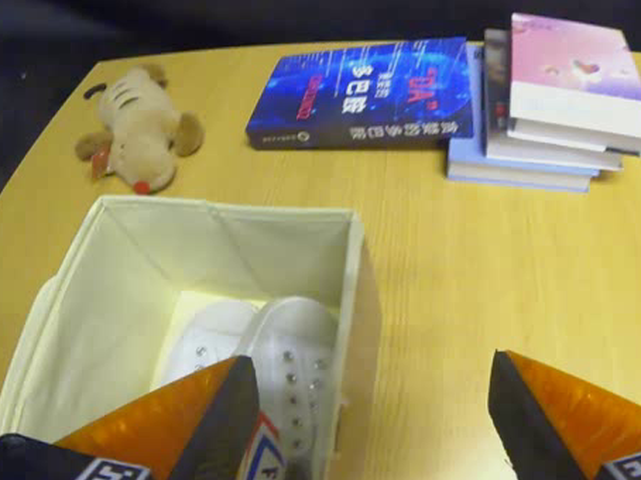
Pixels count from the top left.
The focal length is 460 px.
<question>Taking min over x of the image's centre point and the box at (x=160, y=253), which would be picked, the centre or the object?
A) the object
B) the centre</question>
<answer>A) the object</answer>
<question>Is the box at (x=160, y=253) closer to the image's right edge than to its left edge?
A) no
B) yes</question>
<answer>A) no</answer>
